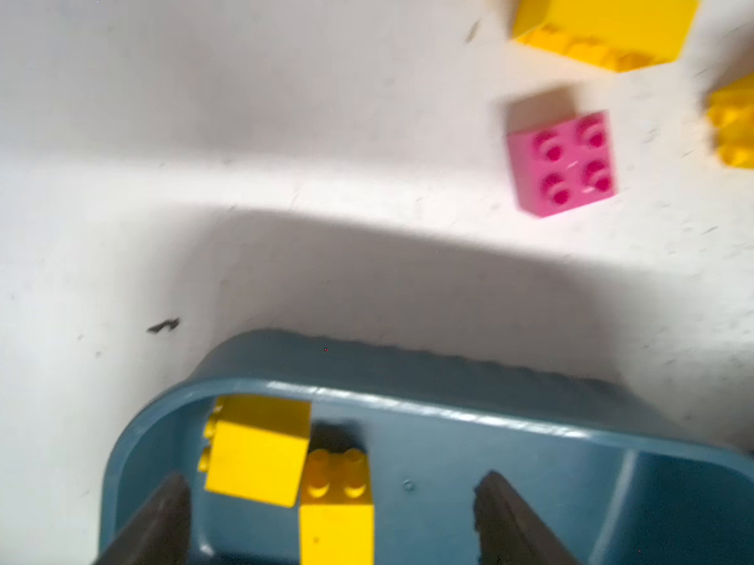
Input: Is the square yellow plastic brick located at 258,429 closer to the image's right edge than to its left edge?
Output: no
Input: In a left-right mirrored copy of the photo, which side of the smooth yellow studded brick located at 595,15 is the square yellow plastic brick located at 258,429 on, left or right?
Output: right
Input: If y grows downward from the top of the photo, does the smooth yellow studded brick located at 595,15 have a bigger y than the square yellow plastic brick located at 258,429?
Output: no
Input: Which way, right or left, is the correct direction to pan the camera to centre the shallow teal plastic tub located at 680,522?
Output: right
